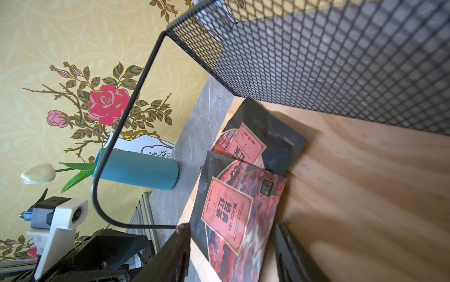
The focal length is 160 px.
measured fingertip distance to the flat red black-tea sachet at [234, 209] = 0.02 m
